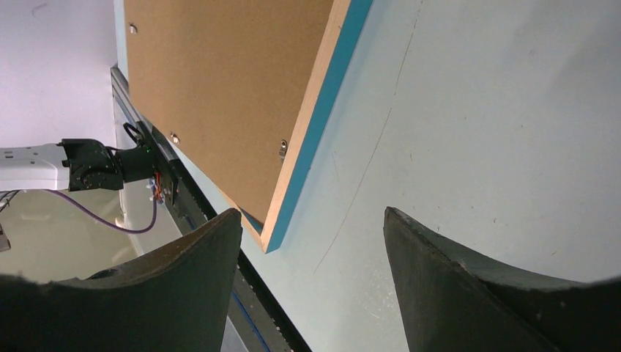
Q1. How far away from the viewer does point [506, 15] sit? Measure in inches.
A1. roughly 6.1 inches

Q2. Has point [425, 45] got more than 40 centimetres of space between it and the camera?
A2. nope

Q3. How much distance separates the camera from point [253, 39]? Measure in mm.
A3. roughly 290 millimetres

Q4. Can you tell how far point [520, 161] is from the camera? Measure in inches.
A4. roughly 6.4 inches

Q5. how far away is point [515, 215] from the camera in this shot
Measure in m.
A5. roughly 0.171 metres

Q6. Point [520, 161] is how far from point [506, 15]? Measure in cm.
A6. roughly 7.4 centimetres

